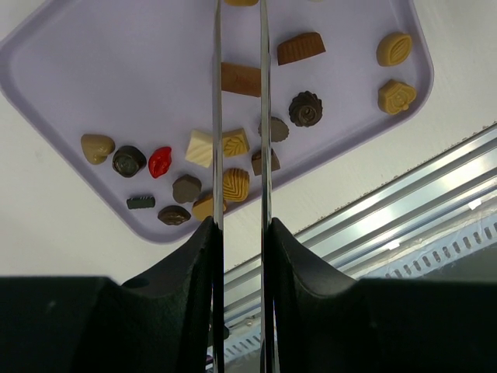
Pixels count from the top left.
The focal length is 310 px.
1. Turning the picture 90 degrees clockwise into portrait, which half would hold the tray at 118,69, the bottom or top?
Top
2. Which half of the photo, left or right, would you crop off to keep the part of the tray at 118,69?
Right
